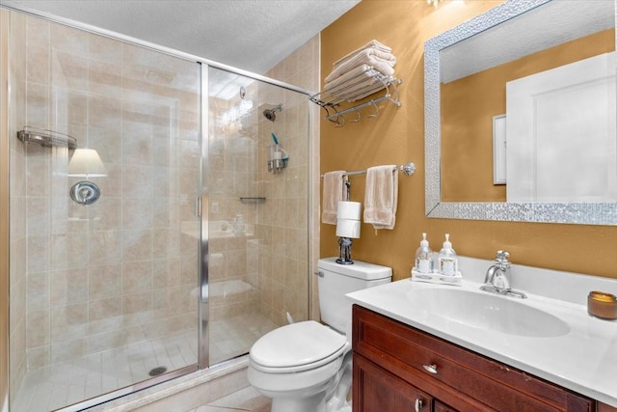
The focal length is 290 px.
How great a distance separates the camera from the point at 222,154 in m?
2.12

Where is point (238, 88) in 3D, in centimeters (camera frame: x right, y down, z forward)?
(-50, -84, 206)

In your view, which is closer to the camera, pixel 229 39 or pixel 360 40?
pixel 360 40

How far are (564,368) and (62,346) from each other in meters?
2.58

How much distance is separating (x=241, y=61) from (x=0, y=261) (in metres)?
2.02

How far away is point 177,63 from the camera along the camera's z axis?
6.50 ft

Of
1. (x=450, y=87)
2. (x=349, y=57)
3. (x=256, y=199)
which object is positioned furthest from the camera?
(x=256, y=199)

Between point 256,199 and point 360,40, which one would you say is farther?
point 256,199

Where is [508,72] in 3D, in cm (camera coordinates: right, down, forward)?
(77, -51, 110)

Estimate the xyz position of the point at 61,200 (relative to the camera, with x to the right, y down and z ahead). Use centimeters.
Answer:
(-162, -4, 188)

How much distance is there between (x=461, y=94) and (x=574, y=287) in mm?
828

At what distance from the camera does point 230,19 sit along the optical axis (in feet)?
6.13

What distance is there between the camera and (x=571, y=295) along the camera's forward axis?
0.91 m

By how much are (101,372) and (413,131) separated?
7.65 feet

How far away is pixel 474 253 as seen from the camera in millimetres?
1177

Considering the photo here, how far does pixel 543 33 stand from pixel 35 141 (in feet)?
8.49

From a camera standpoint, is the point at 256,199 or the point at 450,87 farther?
the point at 256,199

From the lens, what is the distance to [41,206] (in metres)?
1.81

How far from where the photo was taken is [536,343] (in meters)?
0.66

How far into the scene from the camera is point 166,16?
6.03 feet

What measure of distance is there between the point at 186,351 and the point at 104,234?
3.28 feet

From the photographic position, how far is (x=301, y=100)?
213cm

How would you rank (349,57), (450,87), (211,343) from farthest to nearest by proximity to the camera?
(211,343)
(349,57)
(450,87)
